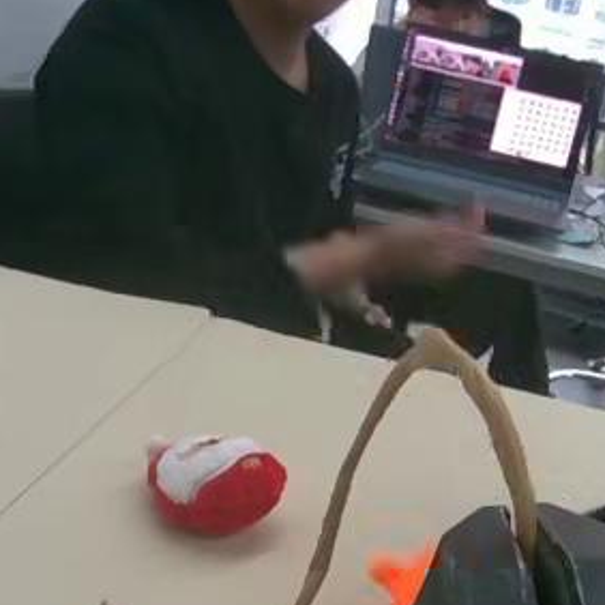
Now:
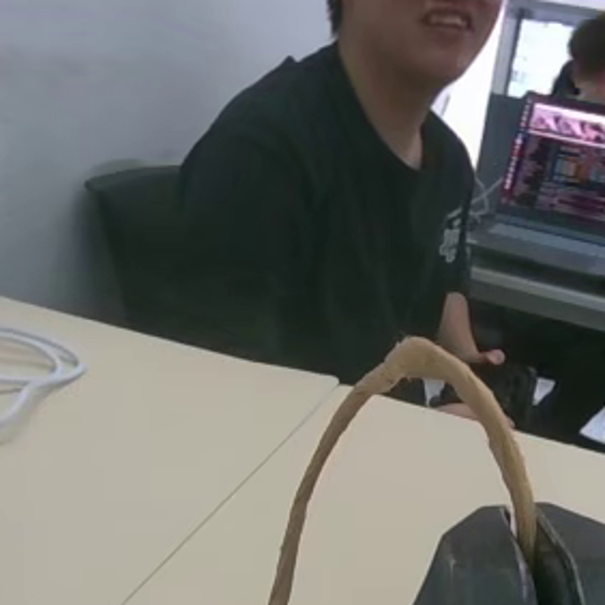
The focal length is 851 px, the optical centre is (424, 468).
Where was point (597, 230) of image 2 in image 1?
[482, 168]
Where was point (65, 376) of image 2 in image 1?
out of view
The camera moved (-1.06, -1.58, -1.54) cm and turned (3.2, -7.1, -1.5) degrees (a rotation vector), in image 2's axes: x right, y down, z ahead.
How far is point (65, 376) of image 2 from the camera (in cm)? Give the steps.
Match in image 1: out of view, so can't triangulate
Depth ≈ 62.4 cm
